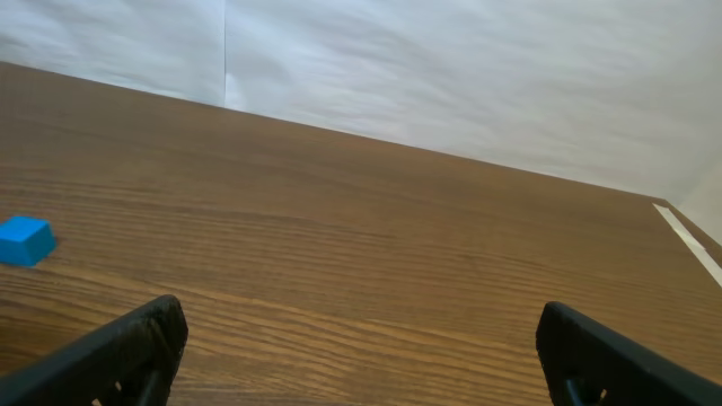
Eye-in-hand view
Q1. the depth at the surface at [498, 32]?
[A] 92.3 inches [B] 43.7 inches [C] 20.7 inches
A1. [C] 20.7 inches

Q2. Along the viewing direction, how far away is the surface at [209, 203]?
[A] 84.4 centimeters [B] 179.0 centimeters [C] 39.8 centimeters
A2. [C] 39.8 centimeters

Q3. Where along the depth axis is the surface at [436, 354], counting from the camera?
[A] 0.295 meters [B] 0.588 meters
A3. [A] 0.295 meters

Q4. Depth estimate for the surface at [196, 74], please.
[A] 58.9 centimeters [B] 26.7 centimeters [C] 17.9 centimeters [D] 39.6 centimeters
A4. [A] 58.9 centimeters

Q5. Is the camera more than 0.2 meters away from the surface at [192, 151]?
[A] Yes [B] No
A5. [A] Yes

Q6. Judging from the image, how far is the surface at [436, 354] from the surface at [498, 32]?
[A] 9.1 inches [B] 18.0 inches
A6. [B] 18.0 inches

